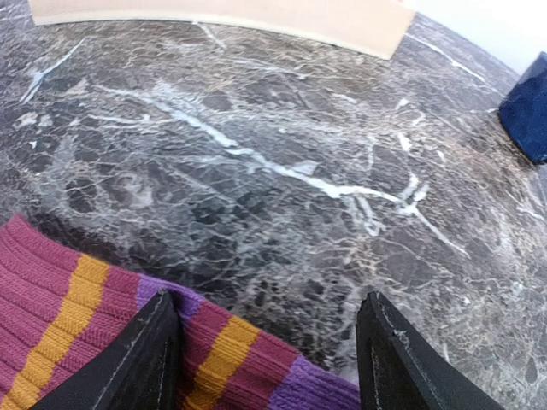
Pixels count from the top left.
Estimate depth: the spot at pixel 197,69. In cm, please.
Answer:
16.0 centimeters
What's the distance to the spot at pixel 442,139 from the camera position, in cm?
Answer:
17.8 centimeters
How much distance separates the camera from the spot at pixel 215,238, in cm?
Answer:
11.3 centimeters
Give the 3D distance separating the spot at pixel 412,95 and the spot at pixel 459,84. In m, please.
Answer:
0.098 meters
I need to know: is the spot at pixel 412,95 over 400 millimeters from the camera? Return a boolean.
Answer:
false
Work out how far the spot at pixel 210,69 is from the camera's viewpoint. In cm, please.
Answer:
16.2 centimeters
